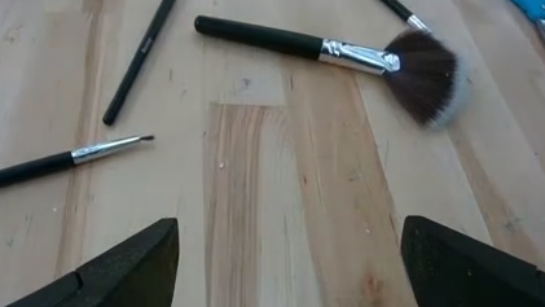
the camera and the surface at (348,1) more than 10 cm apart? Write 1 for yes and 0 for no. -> 1
